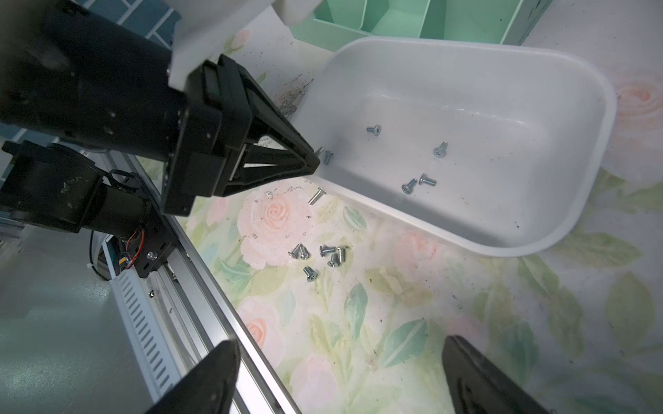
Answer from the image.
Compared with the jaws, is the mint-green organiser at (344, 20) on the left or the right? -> right
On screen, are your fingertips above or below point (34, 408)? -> above
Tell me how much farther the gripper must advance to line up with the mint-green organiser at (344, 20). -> 352 mm
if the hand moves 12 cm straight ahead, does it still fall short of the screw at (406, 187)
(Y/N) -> Y
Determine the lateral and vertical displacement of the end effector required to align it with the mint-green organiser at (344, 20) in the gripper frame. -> 12 mm to the right / 169 mm up
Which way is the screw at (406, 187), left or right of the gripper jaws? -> right
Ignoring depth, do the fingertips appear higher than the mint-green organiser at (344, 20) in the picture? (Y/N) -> N
